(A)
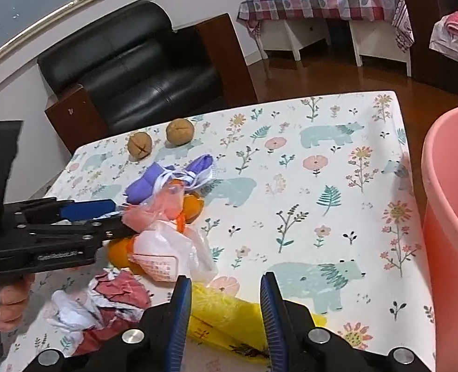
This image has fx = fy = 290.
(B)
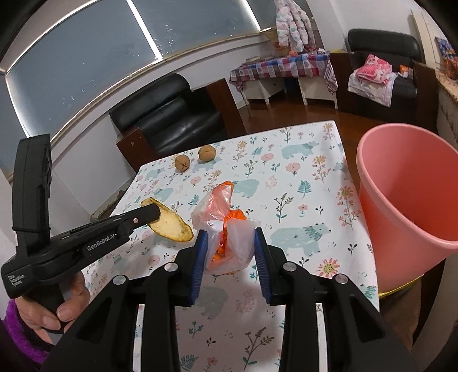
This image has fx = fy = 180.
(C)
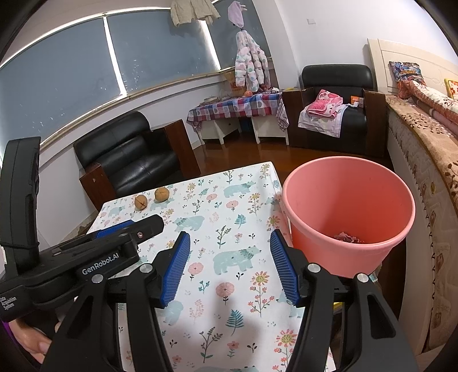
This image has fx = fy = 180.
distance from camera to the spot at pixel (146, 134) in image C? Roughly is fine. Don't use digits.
one thousand four hundred thirty-six millimetres
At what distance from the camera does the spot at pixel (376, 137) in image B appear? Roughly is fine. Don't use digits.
one hundred eighty-eight millimetres
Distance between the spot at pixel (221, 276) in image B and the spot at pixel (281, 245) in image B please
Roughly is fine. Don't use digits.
seventy-two millimetres
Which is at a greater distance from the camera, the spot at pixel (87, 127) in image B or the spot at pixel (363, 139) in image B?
the spot at pixel (87, 127) in image B
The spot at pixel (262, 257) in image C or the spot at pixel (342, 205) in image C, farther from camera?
the spot at pixel (342, 205) in image C
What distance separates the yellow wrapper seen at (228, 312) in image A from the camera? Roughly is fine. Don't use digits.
one hundred forty-eight millimetres
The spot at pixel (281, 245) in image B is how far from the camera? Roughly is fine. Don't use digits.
one hundred seventy-seven millimetres
